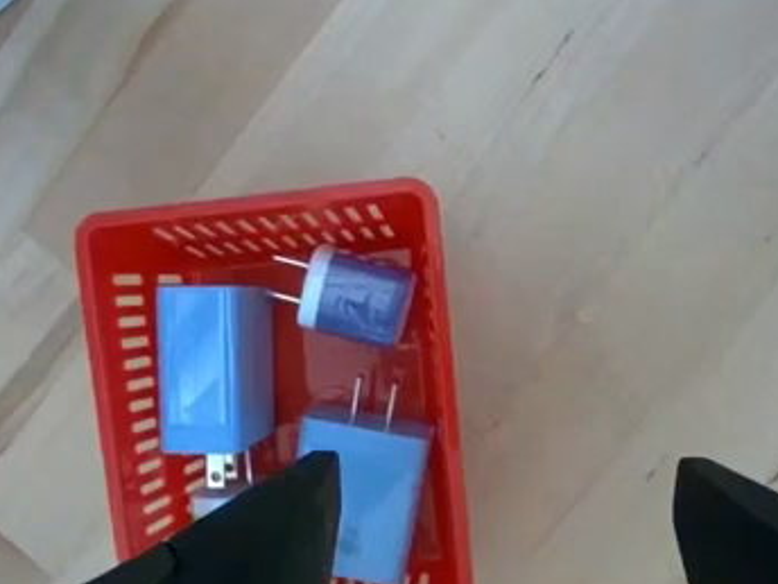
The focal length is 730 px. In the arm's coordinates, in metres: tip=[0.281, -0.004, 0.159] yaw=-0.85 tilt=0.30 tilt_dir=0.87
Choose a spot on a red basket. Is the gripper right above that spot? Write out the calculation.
Red basket: at (211, 241)
Where the gripper would land: (484, 386)
Gap right in the picture ≈ -0.093 m
Gap up in the picture ≈ 0.052 m
Picture right, in the arm's axes = (cos(yaw), sin(yaw)) = (cos(-0.85), sin(-0.85)) = (0.660, -0.751)
Picture up, in the arm's axes = (-sin(yaw), cos(yaw)) = (0.751, 0.660)
Move = gap right · picture right + gap up · picture up = -0.093 · (0.660, -0.751) + 0.052 · (0.751, 0.660) = (-0.022, 0.104) m
Target = tip + move = (0.281, -0.004) + (-0.022, 0.104) = (0.259, 0.100) m
Distance to move = √((-0.022)² + 0.104²) = 0.106 m
Lined up (within 0.02 m)? 0.106 ≥ 0.02, so no
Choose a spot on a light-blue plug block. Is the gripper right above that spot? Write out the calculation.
Light-blue plug block: at (215, 327)
Where the gripper would land: (484, 386)
Gap right in the picture ≈ -0.086 m
Gap up in the picture ≈ 0.023 m
Picture right, in the arm's axes = (cos(yaw), sin(yaw)) = (cos(-0.85), sin(-0.85)) = (0.660, -0.751)
Picture up, in the arm's axes = (-sin(yaw), cos(yaw)) = (0.751, 0.660)
Move = gap right · picture right + gap up · picture up = -0.086 · (0.660, -0.751) + 0.023 · (0.751, 0.660) = (-0.039, 0.080) m
Target = tip + move = (0.281, -0.004) + (-0.039, 0.080) = (0.242, 0.076) m
Distance to move = √((-0.039)² + 0.080²) = 0.089 m
Lined up (within 0.02 m)? 0.089 ≥ 0.02, so no
